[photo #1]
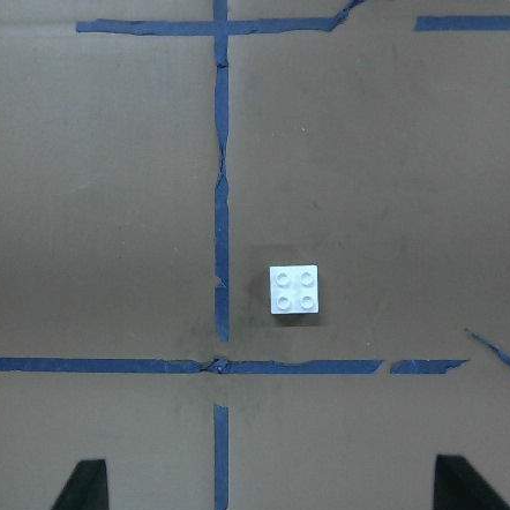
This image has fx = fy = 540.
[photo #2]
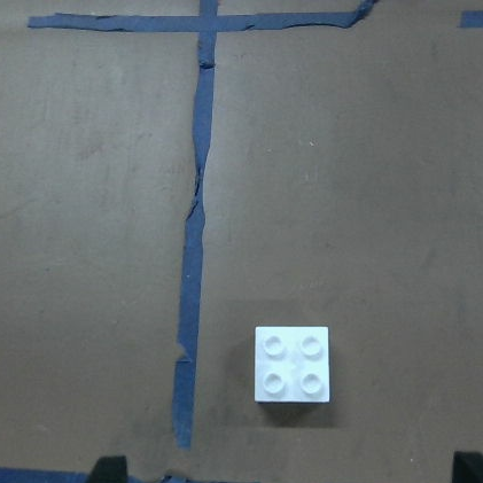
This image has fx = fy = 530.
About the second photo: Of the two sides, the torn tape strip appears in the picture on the right.
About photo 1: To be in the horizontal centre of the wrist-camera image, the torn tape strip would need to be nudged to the left.
